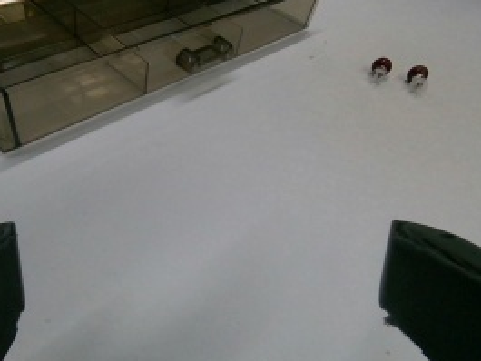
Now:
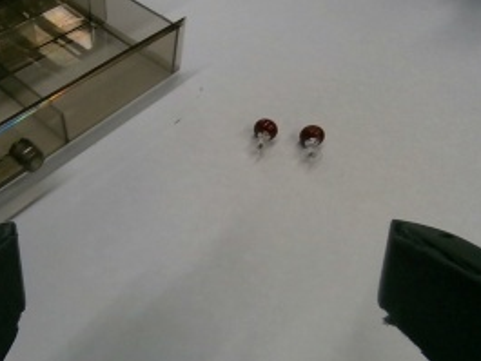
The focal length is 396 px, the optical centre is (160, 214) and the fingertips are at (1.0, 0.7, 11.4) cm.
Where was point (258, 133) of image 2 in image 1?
[376, 68]
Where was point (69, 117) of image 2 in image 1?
[246, 33]
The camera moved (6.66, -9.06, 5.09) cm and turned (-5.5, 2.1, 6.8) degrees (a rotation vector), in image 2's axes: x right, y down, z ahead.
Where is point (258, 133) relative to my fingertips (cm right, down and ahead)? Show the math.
Same point in image 1: (376, 68)
Lens distortion: small
Corrected for the turn = (376, 68) rotated by (5.5, -2.1, -6.8) degrees = (345, 2)
Parallax in y = 2 − 133 = -131 px
Pixels from centre = 2 − 214 = -212 px
Depth = (focal length × move down − pixels from centre × move ahead) ÷ parallax = (396 × (-9.06) − (-212) × 5.09) ÷ (-131) = (-3587.76 − (-1079.08)) ÷ (-131) = -2508.68 ÷ (-131) = 19.2 cm
Right of the camera = (x − centre x) × depth ÷ focal length = (258 − 160) × 19.2 ÷ 396 = 4.8 cm
Down from the camera = (y − centre y) × depth ÷ focal length = (133 − 214) × 19.2 ÷ 396 = -3.9 cm
Offset = (right, down, depth) − fingertips = (4.8, -3.9, 19.2) − (1.0, 0.7, 11.4) = (3.8, -4.6, 7.8) cm
Between the fingers? no
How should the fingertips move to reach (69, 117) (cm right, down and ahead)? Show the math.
Same point in image 1: (246, 33)
Lens distortion: small
Corrected for the turn = (246, 33) rotated by (5.5, -2.1, -6.8) degrees = (210, -22)
Parallax in x = 210 − 69 = 141 px
Pixels from centre = 210 − 160 = 50 px
Depth = (focal length × move right − pixels from centre × move ahead) ÷ parallax = (396 × 6.66 − 50 × 5.09) ÷ 141 = (2637.36 − 254.5) ÷ 141 = 2382.86 ÷ 141 = 16.9 cm
Right of the camera = (x − centre x) × depth ÷ focal length = (69 − 160) × 16.9 ÷ 396 = -3.9 cm
Down from the camera = (y − centre y) × depth ÷ focal length = (117 − 214) × 16.9 ÷ 396 = -4.1 cm
Offset = (right, down, depth) − fingertips = (-3.9, -4.1, 16.9) − (1.0, 0.7, 11.4) = (-4.9, -4.8, 5.5) cm
Between the fingers? no
